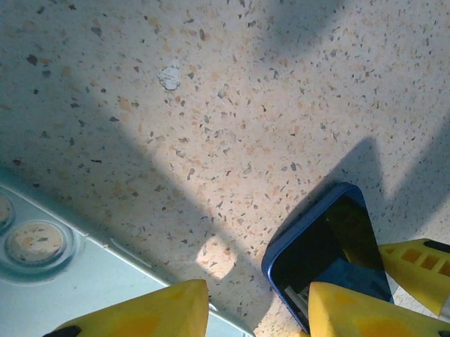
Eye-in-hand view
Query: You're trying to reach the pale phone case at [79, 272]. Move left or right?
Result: left
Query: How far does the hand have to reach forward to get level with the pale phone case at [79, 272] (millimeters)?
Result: 13
